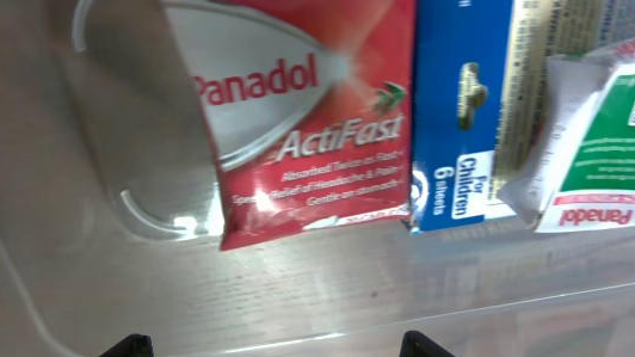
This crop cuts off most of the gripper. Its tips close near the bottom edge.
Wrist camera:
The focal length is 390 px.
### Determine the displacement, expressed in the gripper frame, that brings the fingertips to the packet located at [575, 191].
9.7 cm right, then 2.6 cm up, then 4.1 cm forward.

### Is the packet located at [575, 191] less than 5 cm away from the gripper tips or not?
No.

